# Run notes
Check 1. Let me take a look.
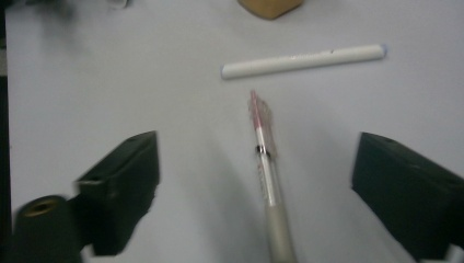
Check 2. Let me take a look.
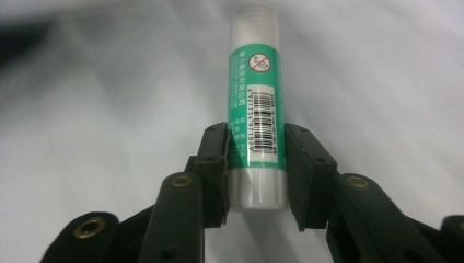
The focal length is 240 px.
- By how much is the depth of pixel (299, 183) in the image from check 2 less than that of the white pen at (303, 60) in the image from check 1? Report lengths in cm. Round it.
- 13 centimetres.
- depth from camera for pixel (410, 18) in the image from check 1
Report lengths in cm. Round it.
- 23 centimetres.
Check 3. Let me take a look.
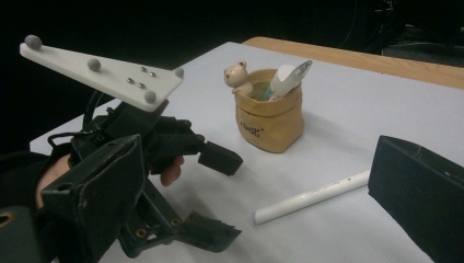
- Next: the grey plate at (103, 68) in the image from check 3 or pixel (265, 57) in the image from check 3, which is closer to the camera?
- The grey plate at (103, 68) in the image from check 3.
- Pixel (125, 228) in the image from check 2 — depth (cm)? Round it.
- 6 centimetres.
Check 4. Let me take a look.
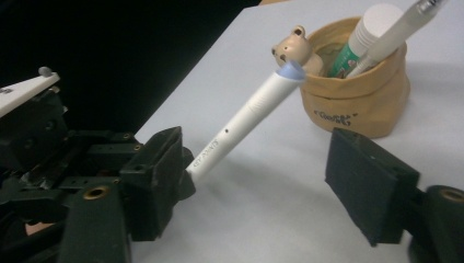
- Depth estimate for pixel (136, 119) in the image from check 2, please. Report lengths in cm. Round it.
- 14 centimetres.
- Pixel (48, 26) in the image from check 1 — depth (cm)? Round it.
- 30 centimetres.
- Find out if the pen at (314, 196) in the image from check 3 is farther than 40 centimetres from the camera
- No.
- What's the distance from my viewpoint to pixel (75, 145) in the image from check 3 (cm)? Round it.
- 16 centimetres.
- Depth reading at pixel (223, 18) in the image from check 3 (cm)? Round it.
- 115 centimetres.
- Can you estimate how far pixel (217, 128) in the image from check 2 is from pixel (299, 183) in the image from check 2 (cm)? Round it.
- 3 centimetres.
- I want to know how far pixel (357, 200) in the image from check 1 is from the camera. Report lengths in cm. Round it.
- 15 centimetres.
